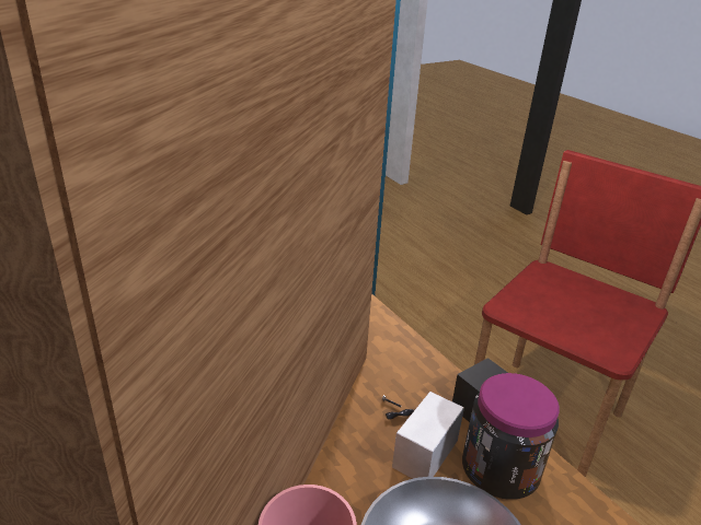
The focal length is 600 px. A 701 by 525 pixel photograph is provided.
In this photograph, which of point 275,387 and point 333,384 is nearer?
point 275,387

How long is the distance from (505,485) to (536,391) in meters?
0.101

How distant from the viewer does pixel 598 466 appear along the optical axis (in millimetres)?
1874

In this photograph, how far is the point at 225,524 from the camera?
44.0 centimetres

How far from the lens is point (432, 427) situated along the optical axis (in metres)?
0.640

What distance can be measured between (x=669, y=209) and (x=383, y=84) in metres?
1.407

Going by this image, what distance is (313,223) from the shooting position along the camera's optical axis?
1.597 feet

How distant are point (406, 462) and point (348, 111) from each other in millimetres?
372

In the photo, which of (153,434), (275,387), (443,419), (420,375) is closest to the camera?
(153,434)

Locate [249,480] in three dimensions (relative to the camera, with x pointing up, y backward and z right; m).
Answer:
(-0.171, -0.469, -0.079)

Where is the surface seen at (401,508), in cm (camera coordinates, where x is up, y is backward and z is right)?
(-24.4, -59.5, 5.0)

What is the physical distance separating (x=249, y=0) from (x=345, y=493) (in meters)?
0.496

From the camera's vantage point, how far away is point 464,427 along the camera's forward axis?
2.352 feet

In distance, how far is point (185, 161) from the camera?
287 millimetres

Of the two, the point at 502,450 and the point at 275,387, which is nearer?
the point at 275,387

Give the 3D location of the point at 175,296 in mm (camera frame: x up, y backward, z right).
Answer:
(-18, -305, -89)

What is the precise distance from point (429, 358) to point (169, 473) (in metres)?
0.527

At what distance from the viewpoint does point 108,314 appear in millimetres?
256

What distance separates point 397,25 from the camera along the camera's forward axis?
6.184ft

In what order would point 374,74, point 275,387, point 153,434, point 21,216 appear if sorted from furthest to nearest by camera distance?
point 374,74 > point 275,387 > point 153,434 > point 21,216

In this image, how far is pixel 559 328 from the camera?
1.708 metres

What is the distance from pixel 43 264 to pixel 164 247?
65 mm
